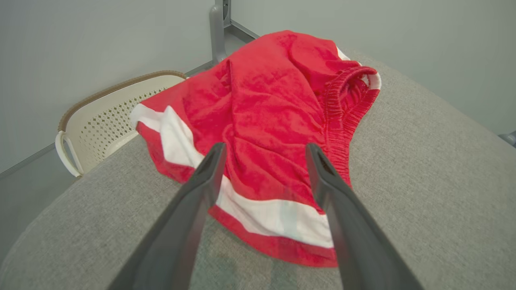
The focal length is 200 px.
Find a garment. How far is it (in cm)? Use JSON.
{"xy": [285, 97], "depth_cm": 18.8}
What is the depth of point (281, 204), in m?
0.126
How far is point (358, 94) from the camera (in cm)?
21.8
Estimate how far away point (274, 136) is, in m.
0.161
